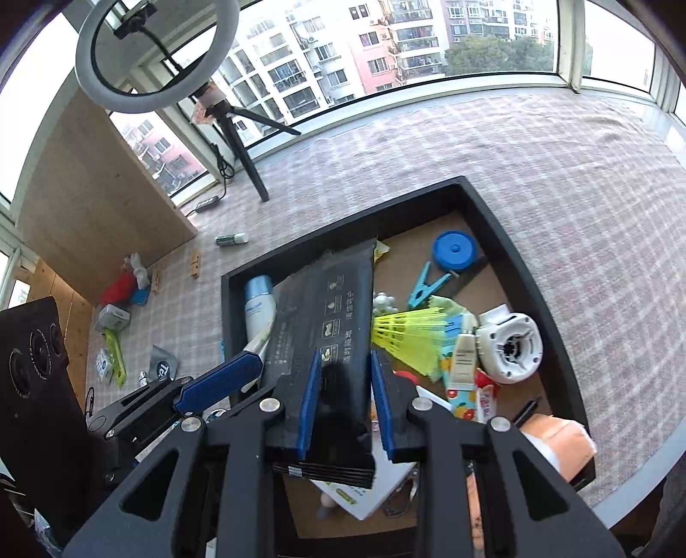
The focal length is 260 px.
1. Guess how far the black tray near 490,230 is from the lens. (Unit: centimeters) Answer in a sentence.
In camera coordinates, the black tray near 490,230 has a depth of 22.9cm.
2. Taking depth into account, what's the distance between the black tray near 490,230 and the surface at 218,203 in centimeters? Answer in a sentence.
Measured point to point, the black tray near 490,230 and the surface at 218,203 are 47.9cm apart.
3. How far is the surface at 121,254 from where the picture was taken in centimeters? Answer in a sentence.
The depth of the surface at 121,254 is 43.9cm.
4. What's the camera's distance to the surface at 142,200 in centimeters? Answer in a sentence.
The camera is separated from the surface at 142,200 by 36.3cm.
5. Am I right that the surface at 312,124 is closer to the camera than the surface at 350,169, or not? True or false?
False
